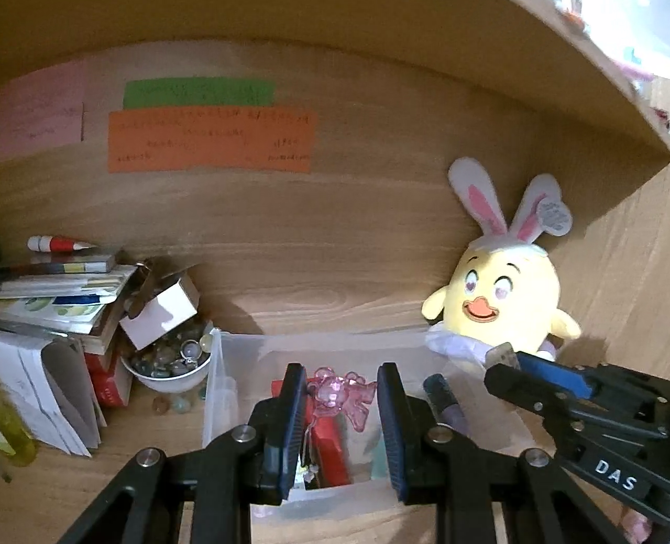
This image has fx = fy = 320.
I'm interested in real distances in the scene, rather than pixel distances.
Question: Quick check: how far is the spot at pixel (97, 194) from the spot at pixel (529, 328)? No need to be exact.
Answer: ~484 mm

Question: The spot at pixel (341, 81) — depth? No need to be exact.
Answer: ~284 mm

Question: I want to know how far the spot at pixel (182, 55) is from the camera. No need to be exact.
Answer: ~224 mm

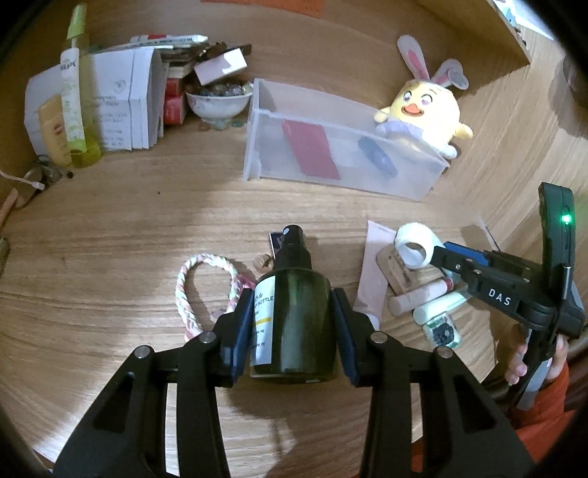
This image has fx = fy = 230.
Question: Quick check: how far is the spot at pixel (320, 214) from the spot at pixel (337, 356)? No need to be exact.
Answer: ~151 mm

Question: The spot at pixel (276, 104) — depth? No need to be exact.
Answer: ~306 mm

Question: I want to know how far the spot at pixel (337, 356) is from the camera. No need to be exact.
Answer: ~88 mm

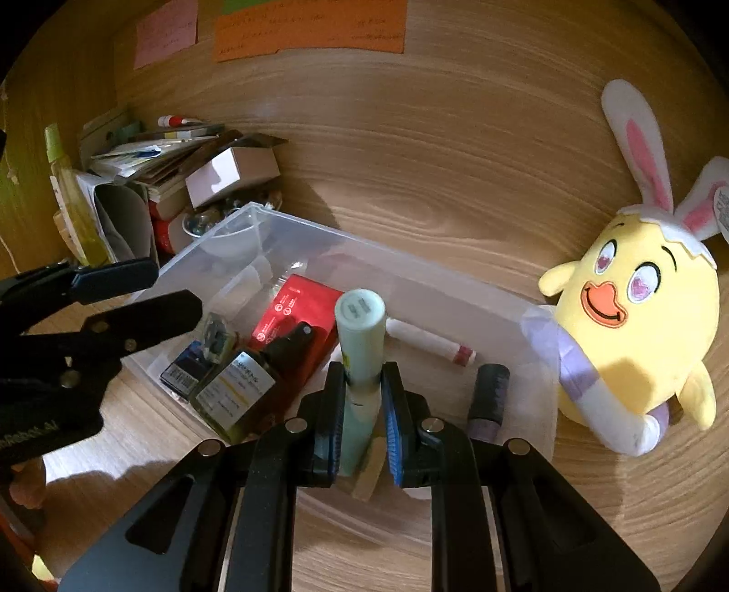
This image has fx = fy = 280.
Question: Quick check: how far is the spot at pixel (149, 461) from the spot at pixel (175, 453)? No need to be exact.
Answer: ~26 mm

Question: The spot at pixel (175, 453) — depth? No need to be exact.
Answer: ~148 mm

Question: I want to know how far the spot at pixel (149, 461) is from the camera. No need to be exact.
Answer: ~139 mm

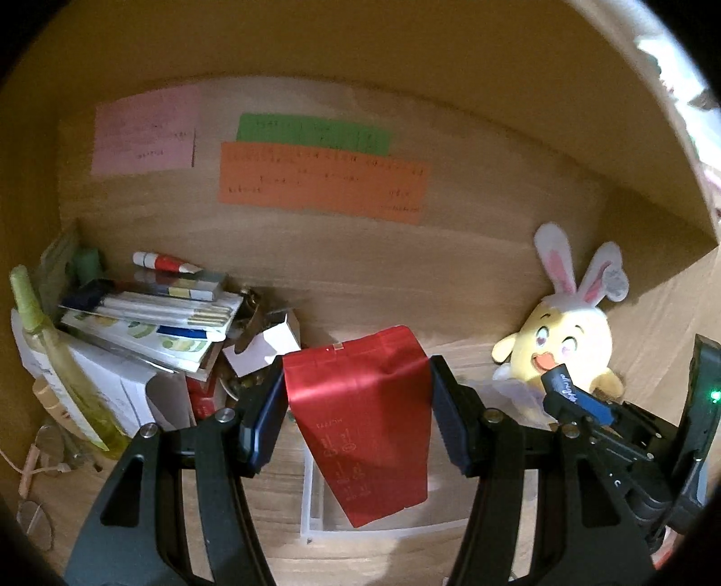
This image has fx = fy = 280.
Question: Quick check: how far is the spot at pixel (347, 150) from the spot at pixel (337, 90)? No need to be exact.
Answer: ~61 mm

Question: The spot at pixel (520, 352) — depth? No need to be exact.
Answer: ~341 mm

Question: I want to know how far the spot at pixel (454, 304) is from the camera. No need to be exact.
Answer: ~351 mm

